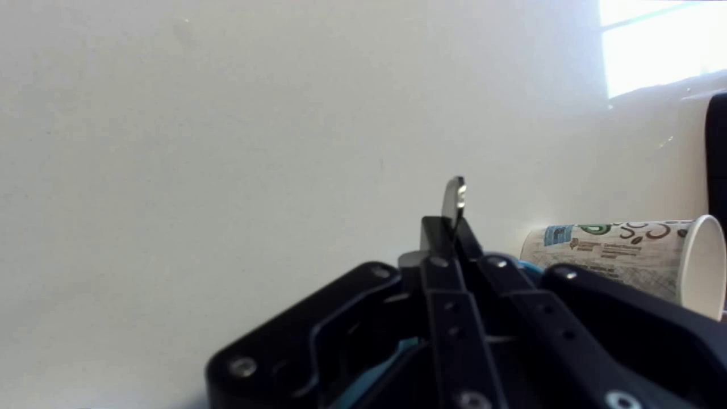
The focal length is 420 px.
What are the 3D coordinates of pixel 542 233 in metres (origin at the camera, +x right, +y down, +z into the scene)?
(0.141, 0.022, 0.333)

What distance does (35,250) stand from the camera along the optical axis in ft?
0.51

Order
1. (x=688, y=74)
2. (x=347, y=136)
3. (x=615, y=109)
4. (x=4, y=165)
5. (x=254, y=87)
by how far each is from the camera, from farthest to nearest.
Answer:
(x=688, y=74)
(x=615, y=109)
(x=347, y=136)
(x=254, y=87)
(x=4, y=165)

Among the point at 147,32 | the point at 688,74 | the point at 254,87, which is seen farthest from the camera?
the point at 688,74

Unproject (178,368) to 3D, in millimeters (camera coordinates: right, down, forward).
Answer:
(-83, 72, 185)

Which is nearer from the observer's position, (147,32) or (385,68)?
(147,32)

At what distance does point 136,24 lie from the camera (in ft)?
0.56

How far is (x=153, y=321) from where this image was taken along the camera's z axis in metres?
0.18

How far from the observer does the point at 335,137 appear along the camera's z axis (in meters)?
0.23

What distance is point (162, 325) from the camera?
0.18 meters

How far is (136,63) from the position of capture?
0.560ft

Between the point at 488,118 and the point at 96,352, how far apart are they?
273mm

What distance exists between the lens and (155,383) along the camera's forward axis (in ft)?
0.59

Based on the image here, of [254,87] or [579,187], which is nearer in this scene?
[254,87]

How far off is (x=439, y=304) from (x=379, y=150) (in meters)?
0.16

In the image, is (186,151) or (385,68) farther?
(385,68)

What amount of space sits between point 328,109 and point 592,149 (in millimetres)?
301

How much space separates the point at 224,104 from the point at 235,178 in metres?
0.04

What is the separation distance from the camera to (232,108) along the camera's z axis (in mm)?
195

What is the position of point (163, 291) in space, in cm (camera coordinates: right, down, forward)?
(-8.8, 3.7, 18.0)

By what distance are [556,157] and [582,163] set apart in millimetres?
47

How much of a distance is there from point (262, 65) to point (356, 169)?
0.245ft

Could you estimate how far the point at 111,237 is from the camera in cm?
16.8
